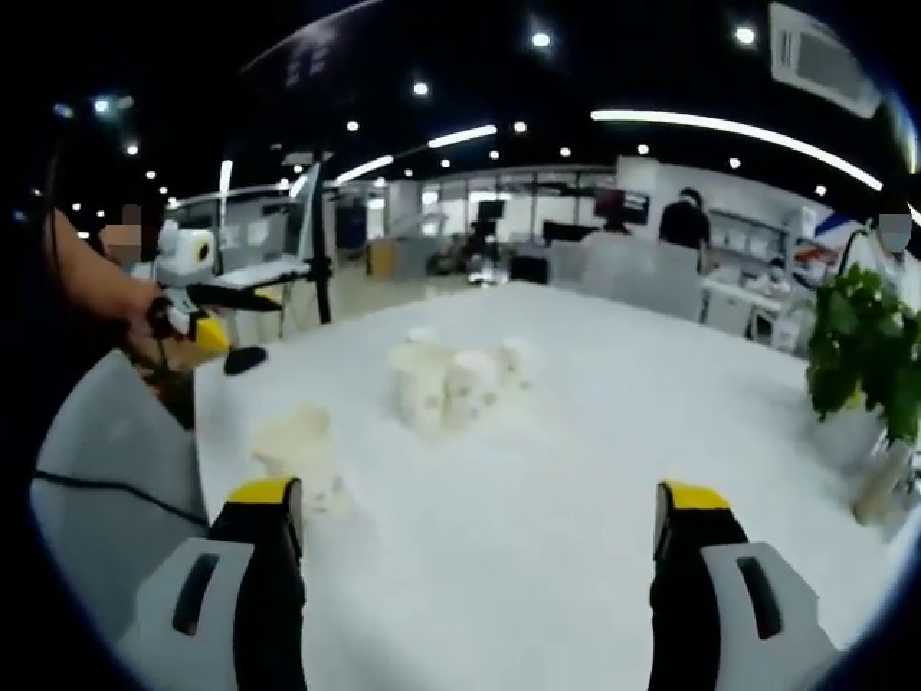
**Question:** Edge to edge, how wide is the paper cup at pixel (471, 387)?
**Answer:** The true width of the paper cup at pixel (471, 387) is 5.6 centimetres.

